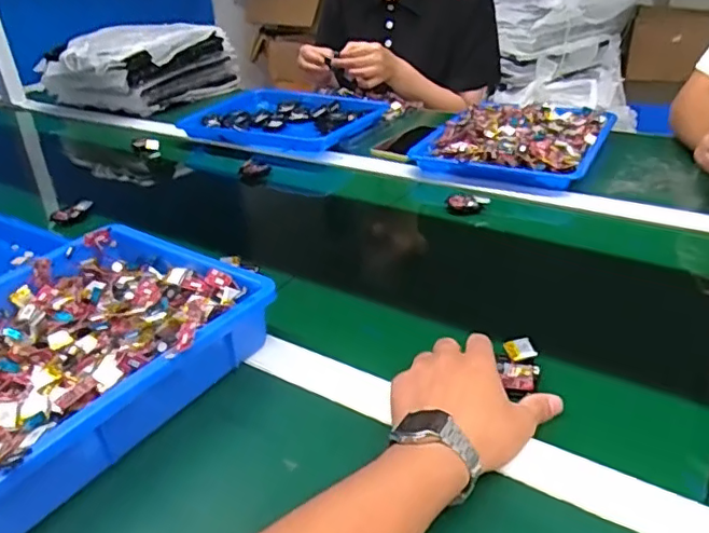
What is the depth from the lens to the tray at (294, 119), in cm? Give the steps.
Opposite edges: (176, 125), (387, 103)
Physical span across the line of sight ≈ 39.0 cm
Apparent span = √((387 − 176)² + (125 − 103)²) = 212 px
Focal length ≈ 600 px
Depth = focal length × physical span ÷ apparent span = 600 × 39.0 ÷ 212 = 110.4 cm
